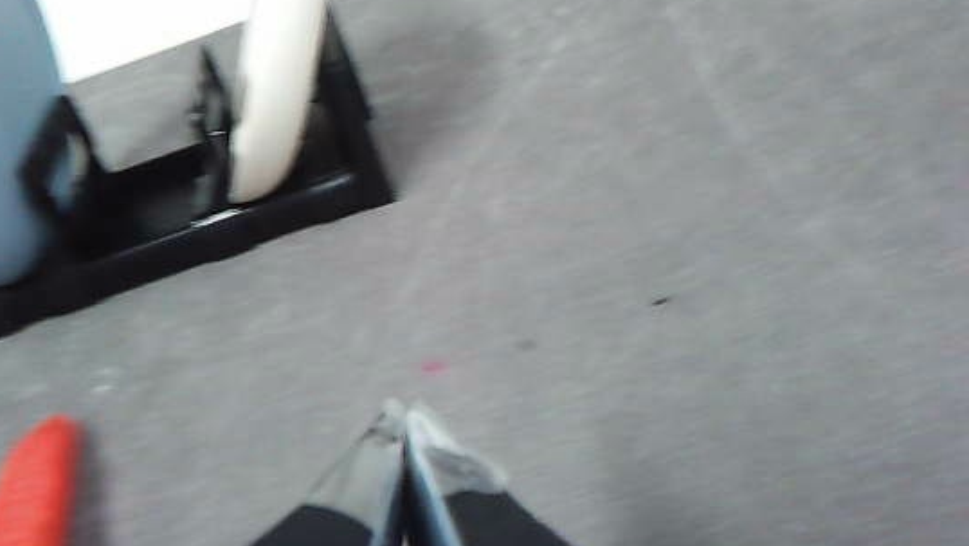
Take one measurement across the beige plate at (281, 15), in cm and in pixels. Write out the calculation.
Actual size ≈ 3.3 cm
Opposite edges: (246, 18), (323, 29)
Size in the image = √((323 − 246)² + (29 − 18)²) = 78 px
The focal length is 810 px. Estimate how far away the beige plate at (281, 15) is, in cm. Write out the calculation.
Depth = focal length × actual size ÷ size in the image = 810 × 3.3 ÷ 78 = 34.3 cm
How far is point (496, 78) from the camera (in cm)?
49.0
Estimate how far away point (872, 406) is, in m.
0.250
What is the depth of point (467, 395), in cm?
29.4
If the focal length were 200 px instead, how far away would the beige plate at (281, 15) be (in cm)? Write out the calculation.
Depth = focal length × actual size ÷ size in the image = 200 × 3.3 ÷ 78 = 8.5 cm
